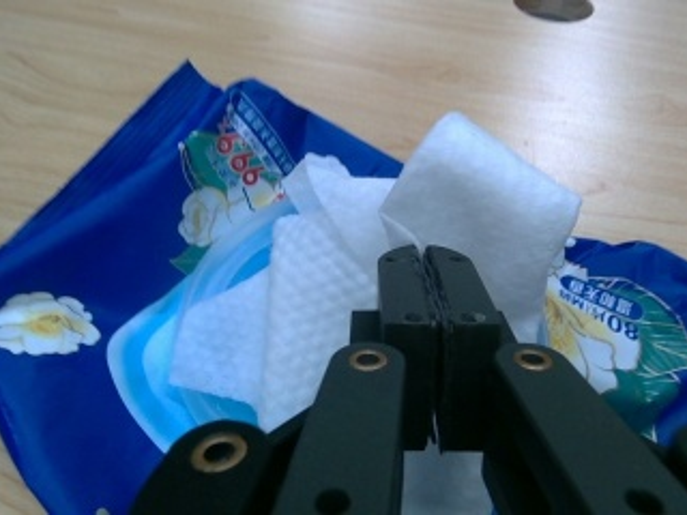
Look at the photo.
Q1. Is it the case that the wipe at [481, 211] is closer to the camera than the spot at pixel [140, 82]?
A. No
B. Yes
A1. B. Yes

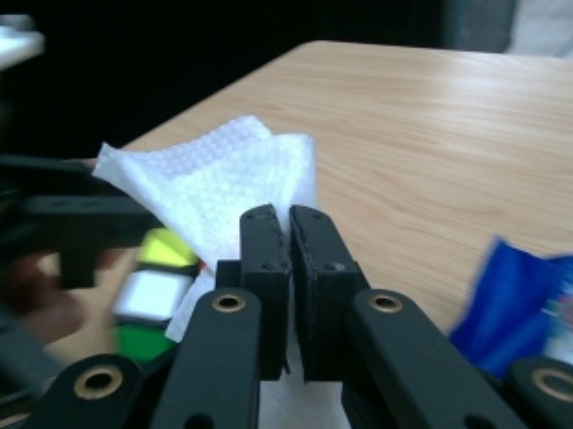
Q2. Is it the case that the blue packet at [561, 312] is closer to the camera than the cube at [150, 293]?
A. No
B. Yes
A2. A. No

